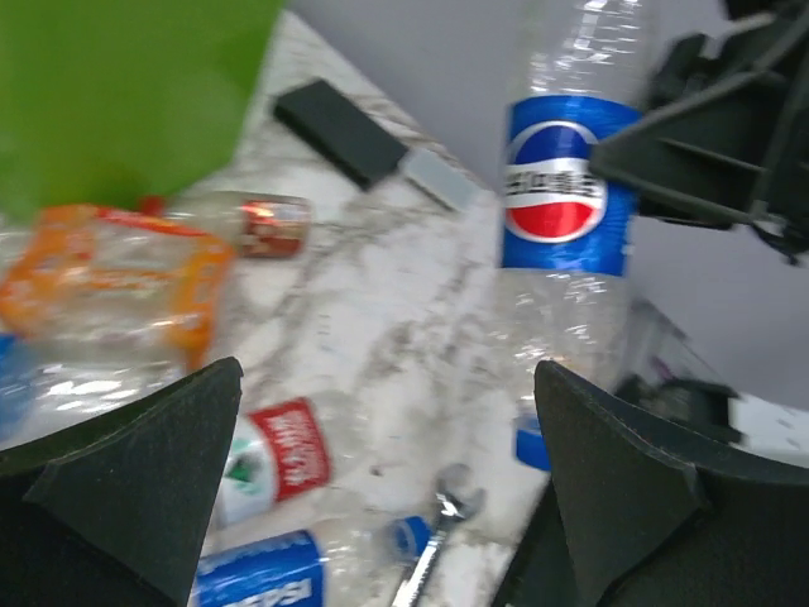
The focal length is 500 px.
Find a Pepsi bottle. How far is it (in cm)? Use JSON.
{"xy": [583, 75], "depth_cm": 21.8}
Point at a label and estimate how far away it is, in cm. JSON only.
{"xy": [565, 221], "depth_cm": 21.5}
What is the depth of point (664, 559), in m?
0.075
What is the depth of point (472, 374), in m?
0.527
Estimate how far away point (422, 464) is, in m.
0.445
